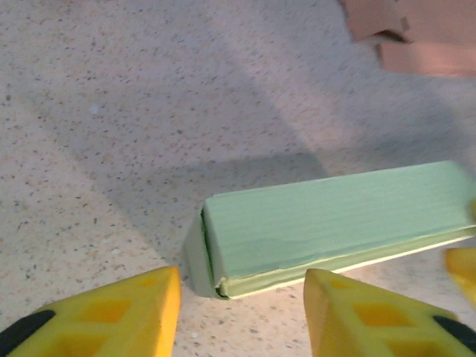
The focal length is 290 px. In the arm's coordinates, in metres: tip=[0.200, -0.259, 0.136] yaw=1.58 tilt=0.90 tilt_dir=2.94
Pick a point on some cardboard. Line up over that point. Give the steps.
Cardboard: pixel (435, 30)
Where the gripper would land: (231, 286)
Offset right in the image ≈ 0.275 m
Offset up in the image ≈ 0.308 m
Image right, in the arm's axes = (cos(yaw), sin(yaw)) = (cos(1.58), sin(1.58)) = (-0.009, 1.000)
Image up, in the arm's axes = (-sin(yaw), cos(yaw)) = (-1.000, -0.009)
Move = offset right × image right + offset up × image up = 0.275 × (-0.009, 1.000) + 0.308 × (-1.000, -0.009) = (-0.310, 0.272) m
Goal = tip + move = (0.200, -0.259) + (-0.310, 0.272) = (-0.110, 0.013) m
Length of the move = √((-0.310)² + 0.272²) = 0.412 m
Lined up before the move (within 0.02 m)? 0.412 ≥ 0.02, so no
